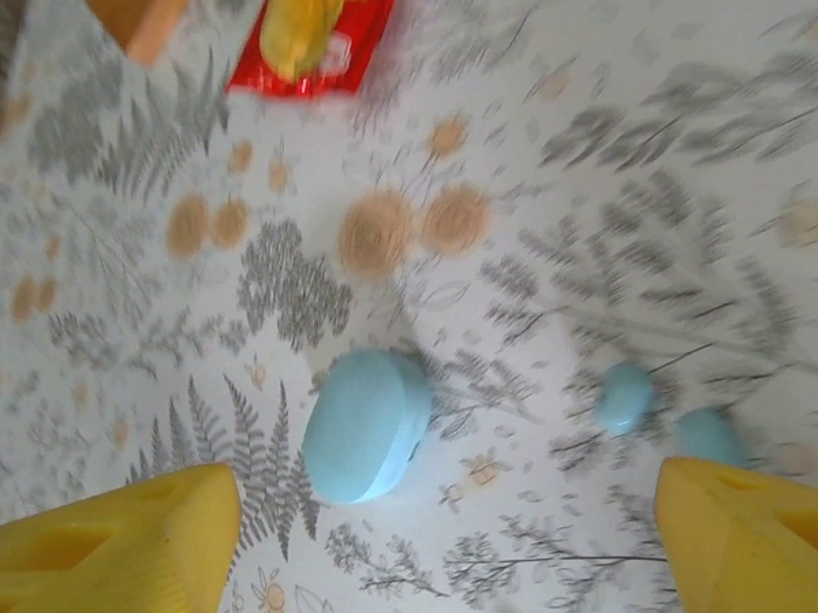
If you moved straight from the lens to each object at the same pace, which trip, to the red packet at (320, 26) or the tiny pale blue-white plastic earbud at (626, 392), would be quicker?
the tiny pale blue-white plastic earbud
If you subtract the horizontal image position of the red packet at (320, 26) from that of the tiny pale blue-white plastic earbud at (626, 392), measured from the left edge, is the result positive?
yes
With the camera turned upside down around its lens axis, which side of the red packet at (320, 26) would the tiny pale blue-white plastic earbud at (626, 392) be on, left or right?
left
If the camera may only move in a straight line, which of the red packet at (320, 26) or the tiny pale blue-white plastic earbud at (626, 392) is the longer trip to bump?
the red packet
